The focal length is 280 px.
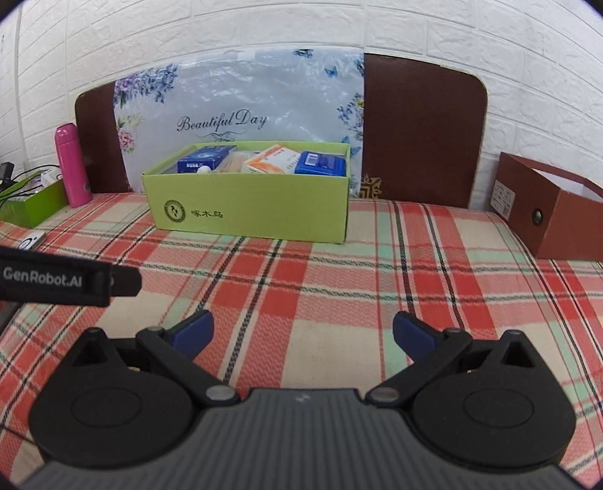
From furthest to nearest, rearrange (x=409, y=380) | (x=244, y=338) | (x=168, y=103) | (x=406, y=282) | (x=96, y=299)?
(x=168, y=103)
(x=406, y=282)
(x=244, y=338)
(x=96, y=299)
(x=409, y=380)

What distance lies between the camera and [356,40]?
354mm

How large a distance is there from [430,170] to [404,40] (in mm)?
226

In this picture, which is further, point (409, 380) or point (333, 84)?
point (333, 84)

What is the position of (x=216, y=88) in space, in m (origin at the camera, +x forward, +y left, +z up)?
(0.404, 0.143, 0.260)

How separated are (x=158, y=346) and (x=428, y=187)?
0.470 metres

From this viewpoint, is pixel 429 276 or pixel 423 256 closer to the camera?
pixel 429 276

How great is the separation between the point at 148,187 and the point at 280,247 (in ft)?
0.664

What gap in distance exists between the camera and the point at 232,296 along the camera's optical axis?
0.272m

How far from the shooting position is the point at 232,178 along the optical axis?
314mm

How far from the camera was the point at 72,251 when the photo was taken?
33.2 centimetres

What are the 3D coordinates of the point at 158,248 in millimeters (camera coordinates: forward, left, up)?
(340, 192, -7)

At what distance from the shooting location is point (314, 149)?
43.4 cm

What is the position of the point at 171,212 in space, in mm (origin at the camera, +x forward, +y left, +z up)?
(358, 181, 44)

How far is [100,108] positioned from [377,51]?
565mm

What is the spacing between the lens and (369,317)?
252mm

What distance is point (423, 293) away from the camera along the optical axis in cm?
27.4

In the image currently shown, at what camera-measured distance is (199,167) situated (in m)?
0.341

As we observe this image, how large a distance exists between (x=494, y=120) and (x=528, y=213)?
7.18 inches

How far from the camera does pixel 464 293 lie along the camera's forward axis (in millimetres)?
268

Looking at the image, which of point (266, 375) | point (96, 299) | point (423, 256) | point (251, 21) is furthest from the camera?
point (251, 21)

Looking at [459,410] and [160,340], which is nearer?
[459,410]

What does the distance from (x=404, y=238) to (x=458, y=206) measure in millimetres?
185
